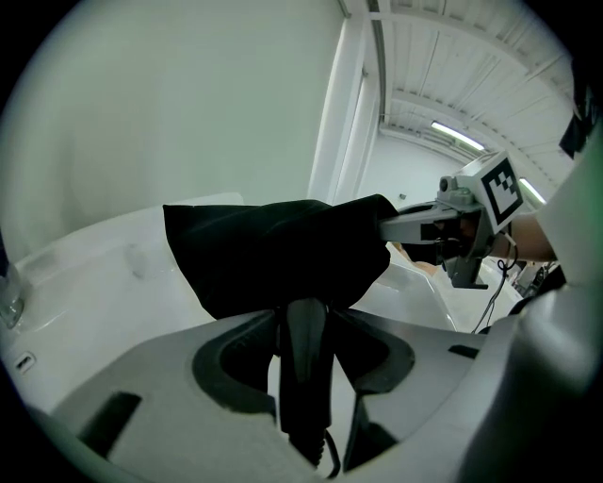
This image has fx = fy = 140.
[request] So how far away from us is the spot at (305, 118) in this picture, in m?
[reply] I'd estimate 0.703 m.
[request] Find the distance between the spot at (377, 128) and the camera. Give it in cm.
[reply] I'd say 283.7 cm.
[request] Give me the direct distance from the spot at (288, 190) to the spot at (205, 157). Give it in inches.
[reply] roughly 21.5 in
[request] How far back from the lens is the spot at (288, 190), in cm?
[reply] About 85.5 cm from the camera.
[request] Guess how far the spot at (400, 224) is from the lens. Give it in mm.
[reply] Close to 141 mm.
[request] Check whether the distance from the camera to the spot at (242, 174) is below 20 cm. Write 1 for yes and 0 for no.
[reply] 0
